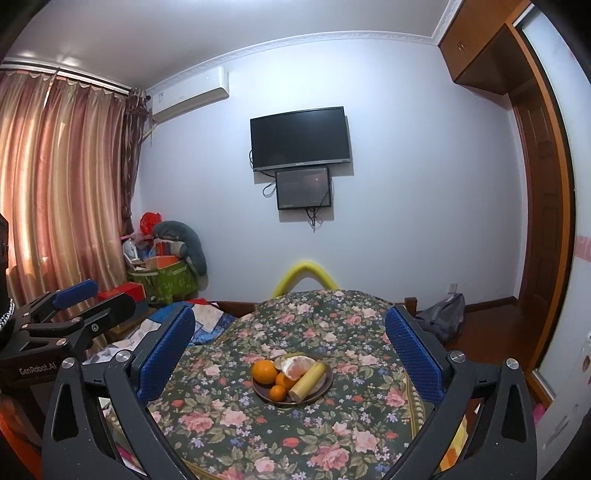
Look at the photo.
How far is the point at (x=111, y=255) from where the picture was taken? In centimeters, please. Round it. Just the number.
151
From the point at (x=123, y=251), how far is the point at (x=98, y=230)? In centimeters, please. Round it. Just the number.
33
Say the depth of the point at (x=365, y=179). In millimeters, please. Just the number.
1571
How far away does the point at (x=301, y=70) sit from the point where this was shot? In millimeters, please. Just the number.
1500
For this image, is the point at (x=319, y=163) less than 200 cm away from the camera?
yes
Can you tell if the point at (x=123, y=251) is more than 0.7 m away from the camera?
yes
